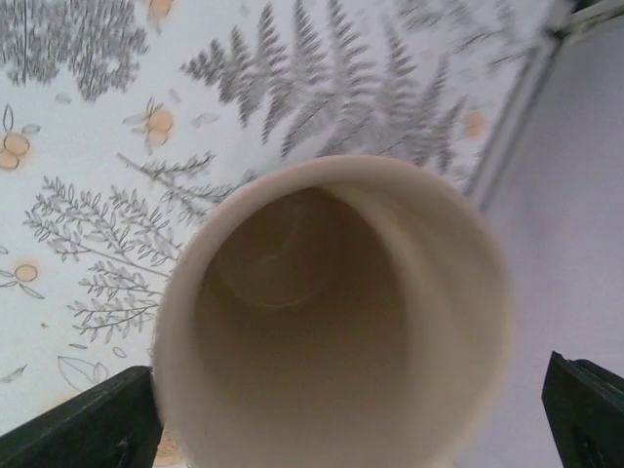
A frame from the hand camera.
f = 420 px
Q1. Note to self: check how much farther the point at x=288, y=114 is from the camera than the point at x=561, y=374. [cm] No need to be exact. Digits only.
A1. 14

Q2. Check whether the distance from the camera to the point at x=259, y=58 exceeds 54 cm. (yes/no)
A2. No

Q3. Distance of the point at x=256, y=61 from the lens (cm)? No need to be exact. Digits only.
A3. 22

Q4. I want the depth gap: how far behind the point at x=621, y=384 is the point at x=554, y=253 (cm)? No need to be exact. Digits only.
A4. 18

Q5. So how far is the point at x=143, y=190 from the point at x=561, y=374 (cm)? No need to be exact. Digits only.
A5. 20

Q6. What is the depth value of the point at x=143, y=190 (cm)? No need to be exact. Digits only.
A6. 22

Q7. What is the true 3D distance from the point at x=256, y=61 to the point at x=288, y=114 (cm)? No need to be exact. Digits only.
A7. 3

